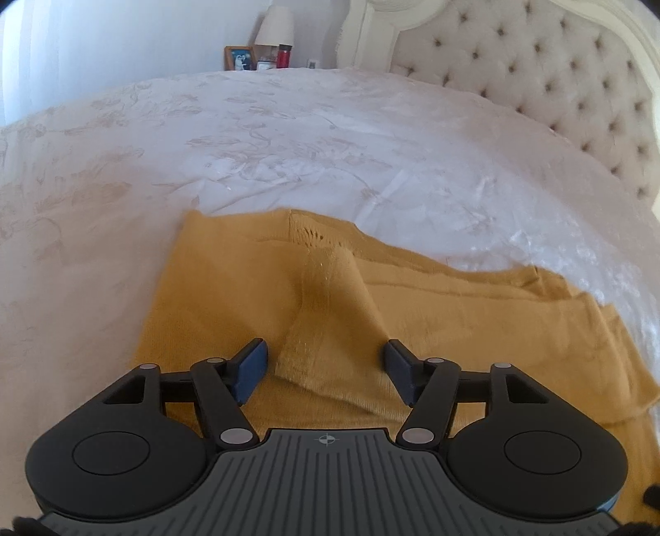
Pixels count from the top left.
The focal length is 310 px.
Of the two, the lamp at (x=274, y=24) and the big bed at (x=330, y=136), the farther is the lamp.
The camera sees the red bottle at (x=284, y=56) at a depth of 1084mm.
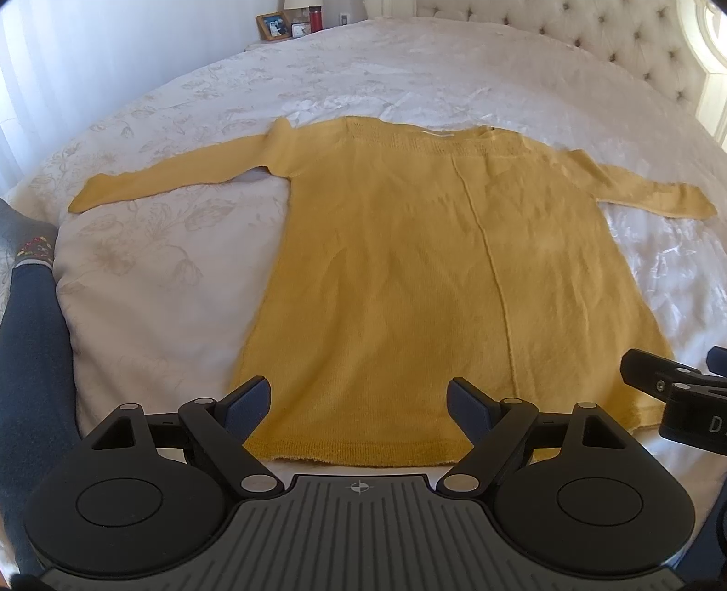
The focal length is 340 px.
Of the two, the spot at (x=582, y=158) and the spot at (x=148, y=306), the farther is the spot at (x=582, y=158).
The camera sees the spot at (x=486, y=26) at a depth of 932mm.
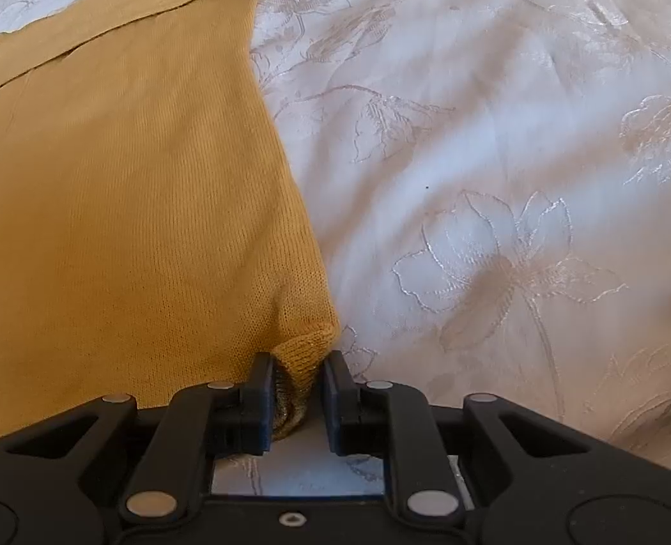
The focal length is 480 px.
Of the two, the spot at (x=649, y=174) and the glossy embroidered bedspread at (x=514, y=123), the farther is the glossy embroidered bedspread at (x=514, y=123).
The camera sees the spot at (x=289, y=218) at a depth of 182mm.
